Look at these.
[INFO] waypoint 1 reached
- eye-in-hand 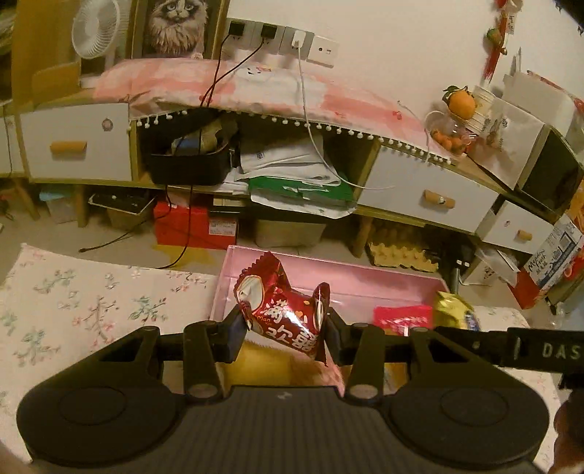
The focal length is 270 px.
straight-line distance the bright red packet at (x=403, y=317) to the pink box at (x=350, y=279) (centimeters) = 7.3
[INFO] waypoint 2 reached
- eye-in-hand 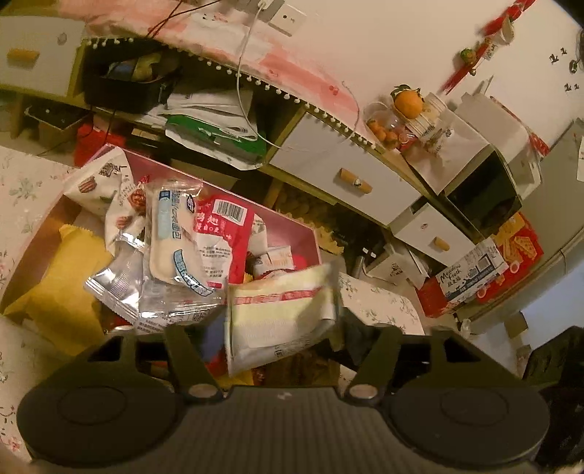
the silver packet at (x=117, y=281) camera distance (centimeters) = 13.9
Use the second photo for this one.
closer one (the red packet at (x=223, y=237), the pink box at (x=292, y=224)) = red packet
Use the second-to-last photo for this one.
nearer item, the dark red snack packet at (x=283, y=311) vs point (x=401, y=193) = dark red snack packet at (x=283, y=311)
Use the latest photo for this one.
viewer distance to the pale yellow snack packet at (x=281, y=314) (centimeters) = 13.6
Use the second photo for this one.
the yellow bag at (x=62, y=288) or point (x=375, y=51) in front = yellow bag at (x=62, y=288)
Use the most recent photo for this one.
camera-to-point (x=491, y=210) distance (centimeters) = 80.0
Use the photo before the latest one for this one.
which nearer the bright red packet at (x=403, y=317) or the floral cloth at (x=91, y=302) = floral cloth
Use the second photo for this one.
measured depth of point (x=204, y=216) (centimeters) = 22.3
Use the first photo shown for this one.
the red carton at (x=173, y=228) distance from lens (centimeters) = 67.0
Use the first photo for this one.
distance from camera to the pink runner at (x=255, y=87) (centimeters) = 48.9
